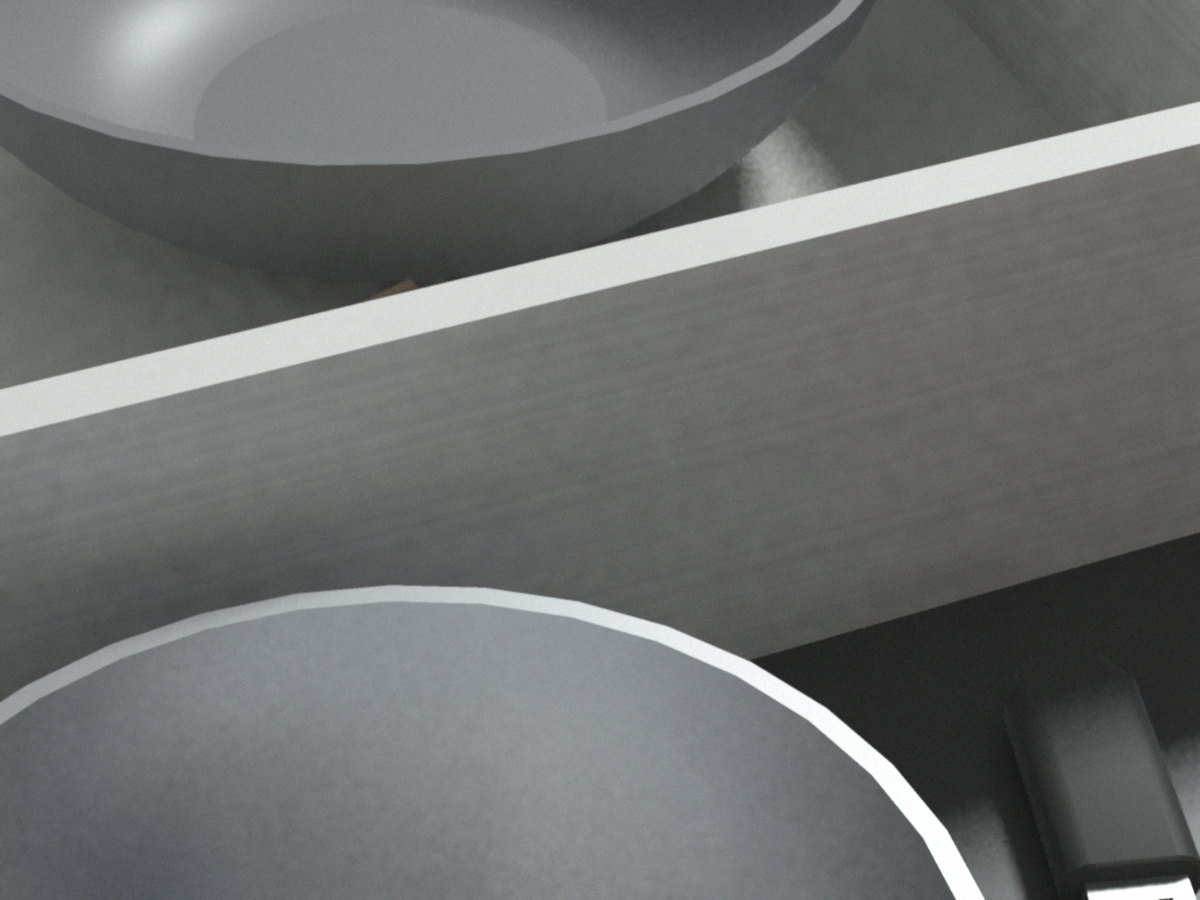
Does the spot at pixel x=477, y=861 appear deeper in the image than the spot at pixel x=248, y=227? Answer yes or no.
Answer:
no
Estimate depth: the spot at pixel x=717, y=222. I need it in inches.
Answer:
16.9 inches from the camera.
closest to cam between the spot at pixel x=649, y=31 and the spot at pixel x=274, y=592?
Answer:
The spot at pixel x=274, y=592 is nearer.
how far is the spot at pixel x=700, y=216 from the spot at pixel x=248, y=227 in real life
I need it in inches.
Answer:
About 3.8 inches.
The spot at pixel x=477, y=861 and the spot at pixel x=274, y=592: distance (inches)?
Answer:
Close to 1.8 inches.
